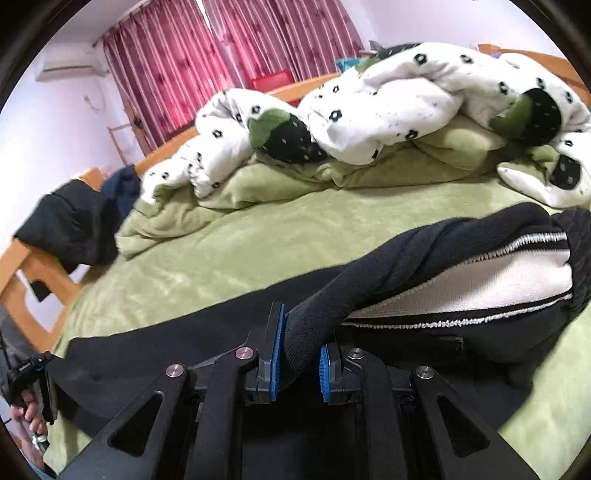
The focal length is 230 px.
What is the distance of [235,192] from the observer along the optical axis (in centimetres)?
51.7

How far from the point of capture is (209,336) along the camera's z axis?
26.6cm

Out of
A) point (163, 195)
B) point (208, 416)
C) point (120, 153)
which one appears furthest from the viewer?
point (120, 153)

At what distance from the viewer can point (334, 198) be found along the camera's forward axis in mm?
453

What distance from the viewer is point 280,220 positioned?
45.4cm

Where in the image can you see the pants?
(406,266)

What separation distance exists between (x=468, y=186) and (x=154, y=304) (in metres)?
0.664

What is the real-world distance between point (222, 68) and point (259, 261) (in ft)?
6.956

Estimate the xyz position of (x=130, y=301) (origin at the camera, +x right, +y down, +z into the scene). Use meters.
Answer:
(-0.406, 0.118, 0.431)

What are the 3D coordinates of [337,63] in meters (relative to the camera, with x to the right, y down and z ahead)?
(0.120, -0.605, 0.542)

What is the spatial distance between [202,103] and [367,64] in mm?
1936

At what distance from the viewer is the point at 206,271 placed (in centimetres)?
40.8

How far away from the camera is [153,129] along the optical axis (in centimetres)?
172.5

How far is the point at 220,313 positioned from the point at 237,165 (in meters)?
0.372

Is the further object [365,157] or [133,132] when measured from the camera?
[133,132]

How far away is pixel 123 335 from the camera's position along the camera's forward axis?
327 mm

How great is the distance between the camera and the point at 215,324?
0.905 ft

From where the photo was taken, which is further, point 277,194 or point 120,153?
point 120,153
